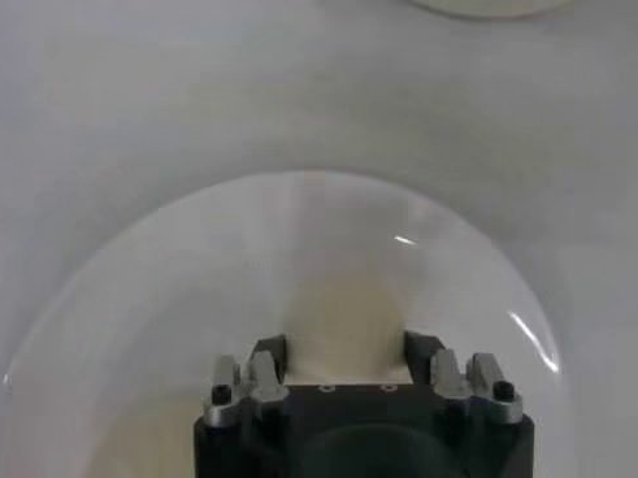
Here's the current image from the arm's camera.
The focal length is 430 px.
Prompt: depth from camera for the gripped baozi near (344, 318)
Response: It's roughly 9.9 inches from the lens.

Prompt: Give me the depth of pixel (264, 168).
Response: Approximately 9.7 inches.

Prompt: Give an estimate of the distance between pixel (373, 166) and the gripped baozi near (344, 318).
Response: That's roughly 3.6 inches.

